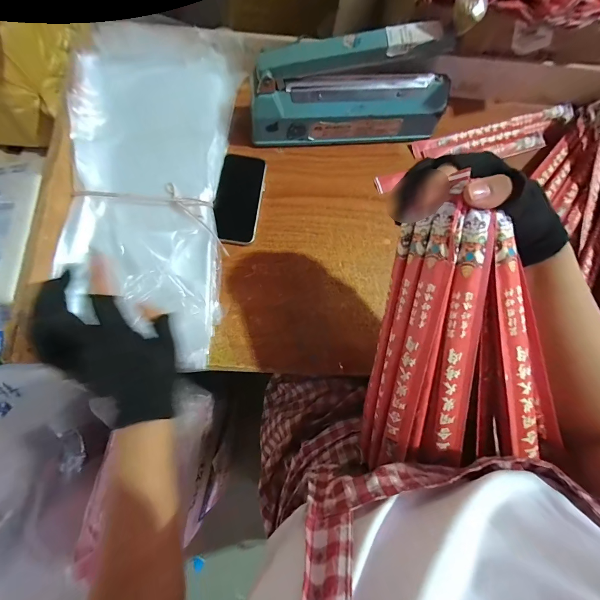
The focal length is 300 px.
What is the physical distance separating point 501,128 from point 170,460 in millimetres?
703

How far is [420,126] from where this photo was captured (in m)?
0.487

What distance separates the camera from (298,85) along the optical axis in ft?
1.402

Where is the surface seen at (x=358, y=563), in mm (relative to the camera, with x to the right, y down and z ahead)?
(35, 160, 180)

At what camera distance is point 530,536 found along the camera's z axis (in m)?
0.186

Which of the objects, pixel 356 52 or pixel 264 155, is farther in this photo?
pixel 264 155

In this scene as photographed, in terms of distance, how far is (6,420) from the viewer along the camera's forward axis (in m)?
0.582

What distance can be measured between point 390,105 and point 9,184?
770 mm

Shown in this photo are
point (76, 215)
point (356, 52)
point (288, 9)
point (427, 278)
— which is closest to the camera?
point (427, 278)

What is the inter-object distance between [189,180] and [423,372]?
16.46 inches

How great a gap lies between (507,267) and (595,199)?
41.1 centimetres

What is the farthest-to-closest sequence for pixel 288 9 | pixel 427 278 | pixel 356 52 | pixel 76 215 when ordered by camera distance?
pixel 288 9 → pixel 76 215 → pixel 356 52 → pixel 427 278

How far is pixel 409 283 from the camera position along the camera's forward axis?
263 mm

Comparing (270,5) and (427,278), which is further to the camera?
(270,5)

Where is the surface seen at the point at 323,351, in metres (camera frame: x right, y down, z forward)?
(0.035, 0.078, 0.454)

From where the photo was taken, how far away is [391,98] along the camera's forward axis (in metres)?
0.448

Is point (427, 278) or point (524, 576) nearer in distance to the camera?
point (524, 576)

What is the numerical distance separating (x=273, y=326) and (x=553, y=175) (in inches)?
20.44

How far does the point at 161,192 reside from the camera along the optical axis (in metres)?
0.447

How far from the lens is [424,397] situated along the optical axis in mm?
276

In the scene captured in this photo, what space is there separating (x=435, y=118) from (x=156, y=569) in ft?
2.186

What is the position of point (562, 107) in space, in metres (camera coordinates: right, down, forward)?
(0.467, -0.343, 0.529)

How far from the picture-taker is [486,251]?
232 mm
